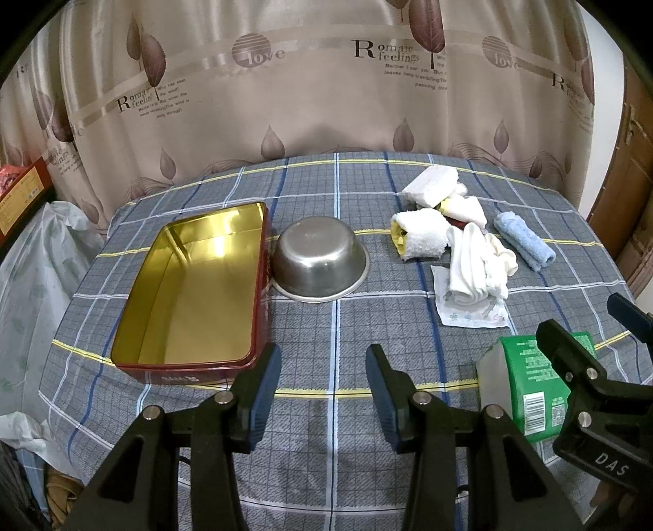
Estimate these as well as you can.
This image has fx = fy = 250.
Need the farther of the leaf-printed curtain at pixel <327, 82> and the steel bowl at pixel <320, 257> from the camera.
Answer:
the leaf-printed curtain
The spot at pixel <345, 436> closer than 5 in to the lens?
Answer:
no
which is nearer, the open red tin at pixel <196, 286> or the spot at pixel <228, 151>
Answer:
the open red tin at pixel <196, 286>
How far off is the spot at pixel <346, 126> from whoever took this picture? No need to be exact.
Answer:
45 cm
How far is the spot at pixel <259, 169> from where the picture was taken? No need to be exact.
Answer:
50 cm
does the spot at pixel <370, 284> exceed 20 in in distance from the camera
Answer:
no
